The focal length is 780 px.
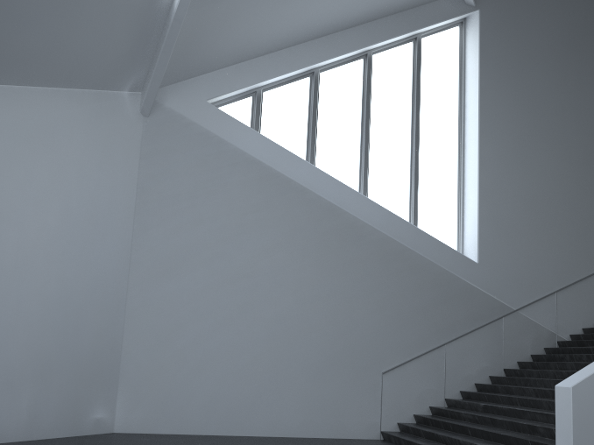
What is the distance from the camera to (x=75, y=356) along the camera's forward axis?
1205 cm

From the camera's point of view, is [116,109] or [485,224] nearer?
[116,109]

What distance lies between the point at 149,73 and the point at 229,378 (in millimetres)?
5645

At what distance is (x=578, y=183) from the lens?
18.6 meters

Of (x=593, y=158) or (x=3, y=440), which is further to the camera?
(x=593, y=158)

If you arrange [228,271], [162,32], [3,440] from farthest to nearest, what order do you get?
1. [228,271]
2. [162,32]
3. [3,440]

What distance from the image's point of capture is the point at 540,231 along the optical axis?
17.9m

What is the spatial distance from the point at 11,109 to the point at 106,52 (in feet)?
6.61

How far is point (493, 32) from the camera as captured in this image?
18.1 m

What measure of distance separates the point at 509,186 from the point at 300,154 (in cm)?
496

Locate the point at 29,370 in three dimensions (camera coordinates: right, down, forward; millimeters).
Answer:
(-3857, 2129, 11036)

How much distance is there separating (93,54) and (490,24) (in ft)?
32.8

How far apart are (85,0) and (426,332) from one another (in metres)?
9.42

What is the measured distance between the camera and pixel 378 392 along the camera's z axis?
15402 mm

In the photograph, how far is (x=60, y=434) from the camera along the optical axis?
38.3 feet

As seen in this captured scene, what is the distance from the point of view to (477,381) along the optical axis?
54.1 ft

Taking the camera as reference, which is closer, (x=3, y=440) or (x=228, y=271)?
(x=3, y=440)

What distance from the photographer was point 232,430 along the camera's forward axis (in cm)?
1393

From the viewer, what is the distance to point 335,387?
15.0 metres

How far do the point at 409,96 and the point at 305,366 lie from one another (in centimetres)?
662

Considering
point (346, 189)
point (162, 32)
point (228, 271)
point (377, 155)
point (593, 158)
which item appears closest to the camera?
point (162, 32)

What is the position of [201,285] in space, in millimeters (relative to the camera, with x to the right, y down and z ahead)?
(-1742, 1135, 14035)

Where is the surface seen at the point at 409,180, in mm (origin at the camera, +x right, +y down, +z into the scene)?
(2455, -933, 17159)
